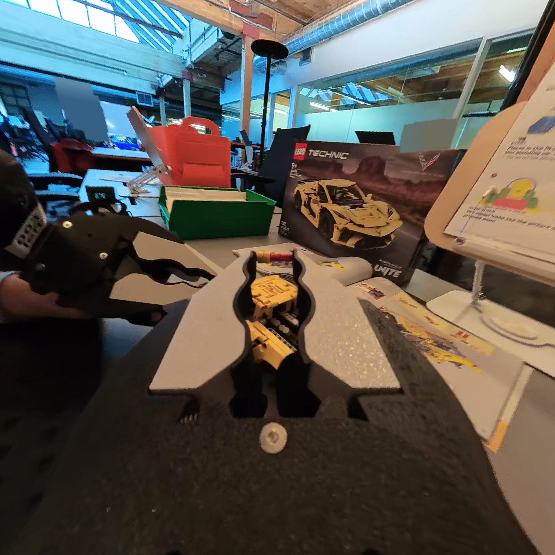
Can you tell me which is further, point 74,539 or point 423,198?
point 423,198

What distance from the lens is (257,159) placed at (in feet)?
11.094

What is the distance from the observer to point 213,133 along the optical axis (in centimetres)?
105.8

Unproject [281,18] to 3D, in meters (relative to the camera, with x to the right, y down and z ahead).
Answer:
(0.076, -5.027, 4.527)

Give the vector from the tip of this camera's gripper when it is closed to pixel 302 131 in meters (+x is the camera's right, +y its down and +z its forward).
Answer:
(0.146, -0.842, 1.211)

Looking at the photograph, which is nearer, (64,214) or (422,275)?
(422,275)

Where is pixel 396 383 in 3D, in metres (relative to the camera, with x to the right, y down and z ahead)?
(0.033, 0.029, 0.064)

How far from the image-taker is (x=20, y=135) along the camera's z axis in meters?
4.261

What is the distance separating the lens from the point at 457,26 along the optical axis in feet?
9.507

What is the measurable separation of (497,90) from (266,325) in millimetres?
4985

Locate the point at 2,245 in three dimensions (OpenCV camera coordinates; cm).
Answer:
(-17.5, -2.0, 14.8)

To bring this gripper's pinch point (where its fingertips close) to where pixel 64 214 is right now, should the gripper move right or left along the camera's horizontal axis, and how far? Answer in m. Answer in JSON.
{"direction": "left", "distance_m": 0.676}

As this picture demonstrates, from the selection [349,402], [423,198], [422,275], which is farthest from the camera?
[422,275]

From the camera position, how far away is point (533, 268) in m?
0.295

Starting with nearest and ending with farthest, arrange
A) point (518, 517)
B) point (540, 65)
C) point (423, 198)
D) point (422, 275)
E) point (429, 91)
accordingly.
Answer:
point (518, 517) → point (423, 198) → point (422, 275) → point (540, 65) → point (429, 91)

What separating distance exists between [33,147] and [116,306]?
662.2 centimetres

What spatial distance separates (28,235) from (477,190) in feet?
1.788

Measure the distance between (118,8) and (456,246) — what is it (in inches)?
301.00

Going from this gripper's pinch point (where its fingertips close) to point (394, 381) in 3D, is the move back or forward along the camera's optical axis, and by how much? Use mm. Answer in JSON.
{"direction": "back", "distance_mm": 88}

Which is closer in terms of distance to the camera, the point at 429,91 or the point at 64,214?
the point at 64,214

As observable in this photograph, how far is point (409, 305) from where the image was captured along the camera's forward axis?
0.417 metres

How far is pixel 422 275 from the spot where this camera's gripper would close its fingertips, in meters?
0.555

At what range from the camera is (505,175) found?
34.7 cm

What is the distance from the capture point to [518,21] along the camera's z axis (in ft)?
8.165

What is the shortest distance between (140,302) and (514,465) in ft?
1.156

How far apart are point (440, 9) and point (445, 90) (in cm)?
92.8

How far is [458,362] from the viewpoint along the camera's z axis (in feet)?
1.026
